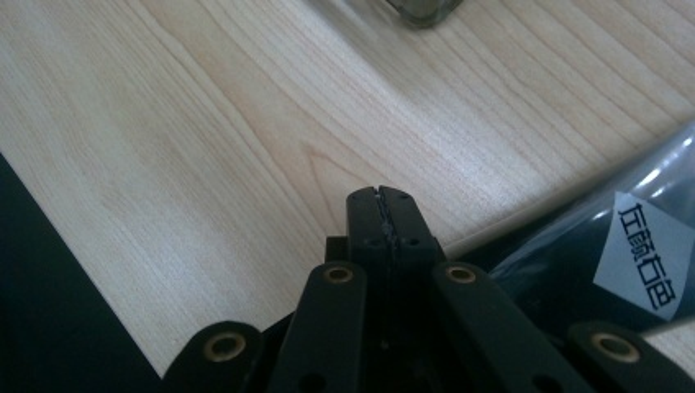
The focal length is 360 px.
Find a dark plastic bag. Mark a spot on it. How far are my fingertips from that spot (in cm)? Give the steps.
Where the fingertips would meet: at (375, 216), depth ≈ 11.2 cm
Dark plastic bag: at (623, 246), depth ≈ 10.3 cm
Forward = object depth − fingertip depth = 10.3 − 11.2 = -0.9 cm
Right of the fingertips ≈ 7.2 cm
Down from the fingertips ≈ 0.8 cm
Straight-line distance = √(forward² + right² + down²) = √((-0.9)² + 7.2² + 0.8²) = 7.3 cm
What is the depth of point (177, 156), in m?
0.143
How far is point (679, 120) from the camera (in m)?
0.124
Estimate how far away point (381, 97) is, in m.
0.136
